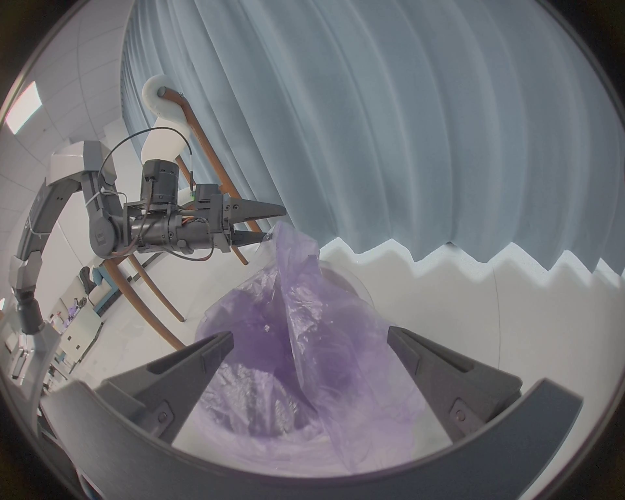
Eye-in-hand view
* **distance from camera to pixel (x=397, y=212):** 18.5 in.
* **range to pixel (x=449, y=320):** 11.6 in.
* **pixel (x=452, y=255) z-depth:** 16.7 in.
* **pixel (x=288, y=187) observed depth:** 21.5 in.
